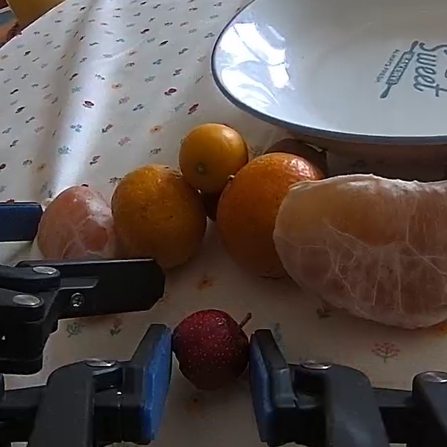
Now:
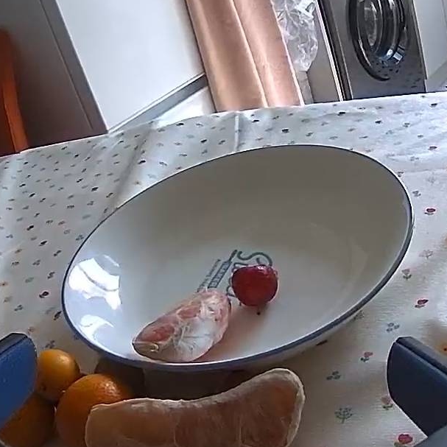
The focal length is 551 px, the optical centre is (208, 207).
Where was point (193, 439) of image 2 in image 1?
[432, 237]
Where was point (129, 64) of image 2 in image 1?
out of view
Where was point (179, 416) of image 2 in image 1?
[415, 202]
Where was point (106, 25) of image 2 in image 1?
out of view
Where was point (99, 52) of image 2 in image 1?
out of view
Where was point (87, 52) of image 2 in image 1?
out of view
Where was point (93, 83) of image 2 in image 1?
out of view
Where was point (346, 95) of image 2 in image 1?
out of view
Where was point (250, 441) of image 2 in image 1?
out of view
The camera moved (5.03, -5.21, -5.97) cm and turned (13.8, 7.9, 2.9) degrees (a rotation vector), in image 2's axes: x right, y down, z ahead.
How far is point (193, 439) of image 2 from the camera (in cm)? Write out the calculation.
Match in image 1: (432, 237)
Lens distortion: too large to triangulate
Depth by eye ≈ 20.8 cm
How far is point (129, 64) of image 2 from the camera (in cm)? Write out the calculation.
Match in image 1: out of view, so can't triangulate
Depth by eye ≈ 118.2 cm
